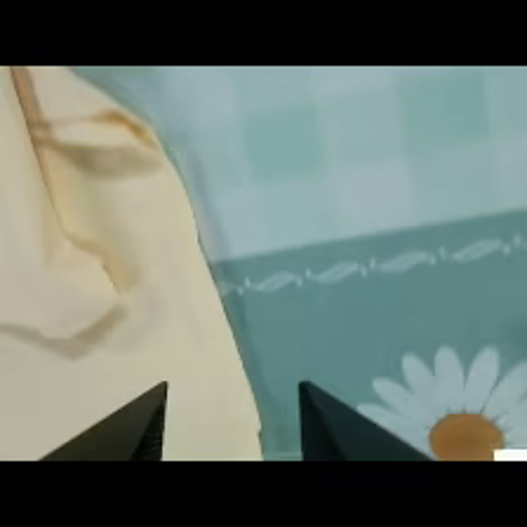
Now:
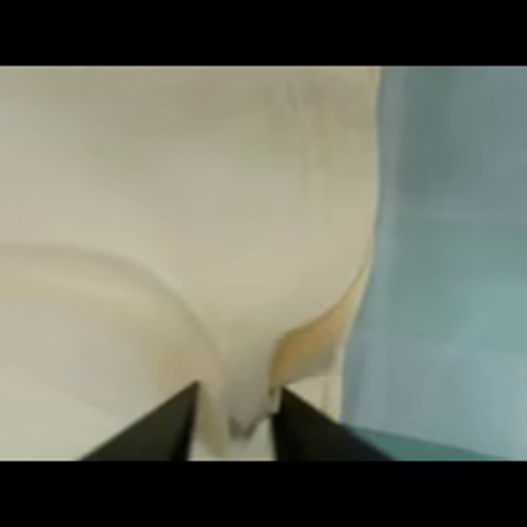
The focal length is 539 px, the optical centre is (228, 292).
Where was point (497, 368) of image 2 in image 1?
[340, 198]
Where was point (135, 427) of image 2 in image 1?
on the gripper
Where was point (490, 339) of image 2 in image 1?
[331, 180]
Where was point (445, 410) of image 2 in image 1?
[322, 239]
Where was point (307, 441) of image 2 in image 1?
on the gripper
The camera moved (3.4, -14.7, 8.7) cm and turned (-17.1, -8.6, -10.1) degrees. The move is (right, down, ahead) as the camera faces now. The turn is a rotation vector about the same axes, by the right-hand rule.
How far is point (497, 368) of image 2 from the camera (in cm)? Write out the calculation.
In image 1: (340, 198)
Lens distortion: small
Corrected for the turn = (340, 198) rotated by (17.1, 8.6, 10.1) degrees = (477, 42)
Disparity in y = 42 - 368 = -326 px
Pixels from centre = 42 - 292 = -250 px
Depth = (focal length * move down - pixels from centre * move ahead) / disparity = (539 * (-14.7) - (-250) * 8.7) / (-326) = (-7923.3 - (-2175)) / (-326) = -5748.3 / (-326) = 17.6 cm
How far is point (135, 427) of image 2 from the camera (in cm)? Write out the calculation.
In image 1: it moves with the camera, so can't triangulate
Depth ≈ 15.1 cm
